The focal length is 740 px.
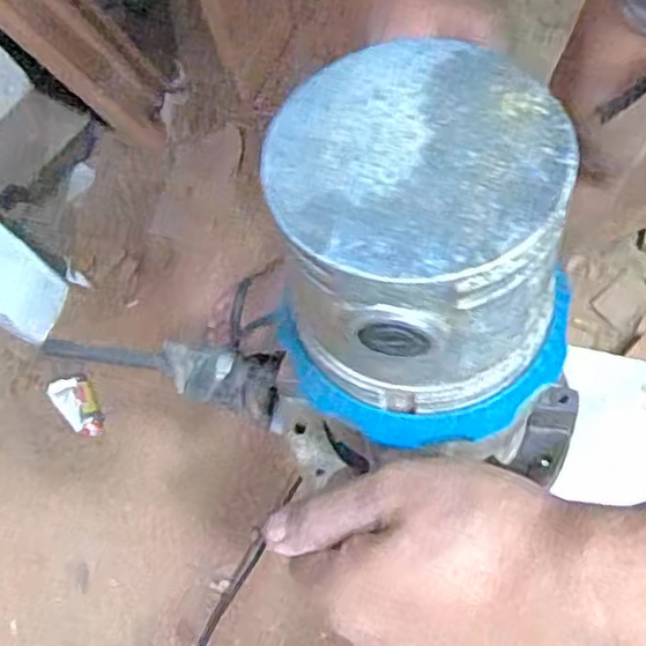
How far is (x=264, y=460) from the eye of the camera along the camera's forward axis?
103.9 centimetres

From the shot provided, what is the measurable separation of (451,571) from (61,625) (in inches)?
35.32

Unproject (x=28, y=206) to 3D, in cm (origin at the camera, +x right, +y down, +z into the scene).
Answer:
(-47.0, -18.6, 114.5)

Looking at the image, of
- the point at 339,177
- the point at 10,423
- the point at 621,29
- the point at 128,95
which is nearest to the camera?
the point at 339,177

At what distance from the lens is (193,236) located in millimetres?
1167

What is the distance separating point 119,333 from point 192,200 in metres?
0.25

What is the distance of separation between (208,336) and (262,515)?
0.26m

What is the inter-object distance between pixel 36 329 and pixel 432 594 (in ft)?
3.12

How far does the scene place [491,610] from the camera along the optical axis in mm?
239

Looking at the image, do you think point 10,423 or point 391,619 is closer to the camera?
point 391,619

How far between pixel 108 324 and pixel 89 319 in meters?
0.03

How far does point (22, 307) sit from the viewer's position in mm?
1046

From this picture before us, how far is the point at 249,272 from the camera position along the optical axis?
113.8 centimetres

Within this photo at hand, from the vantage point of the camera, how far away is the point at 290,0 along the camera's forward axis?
1241 millimetres

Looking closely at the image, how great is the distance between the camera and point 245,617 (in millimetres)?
968

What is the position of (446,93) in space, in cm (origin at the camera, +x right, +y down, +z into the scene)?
(3.9, -7.2, 23.1)

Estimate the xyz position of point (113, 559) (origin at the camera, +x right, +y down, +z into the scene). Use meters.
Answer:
(-0.286, 0.323, 1.006)

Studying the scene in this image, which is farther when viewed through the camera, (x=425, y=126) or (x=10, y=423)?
(x=10, y=423)

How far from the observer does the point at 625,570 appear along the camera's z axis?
0.716 feet

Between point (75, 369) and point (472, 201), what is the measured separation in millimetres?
967

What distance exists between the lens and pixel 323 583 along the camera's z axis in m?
0.27

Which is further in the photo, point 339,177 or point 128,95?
point 128,95

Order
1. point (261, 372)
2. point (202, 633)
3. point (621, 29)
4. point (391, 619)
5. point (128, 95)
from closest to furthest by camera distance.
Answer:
1. point (391, 619)
2. point (261, 372)
3. point (621, 29)
4. point (202, 633)
5. point (128, 95)
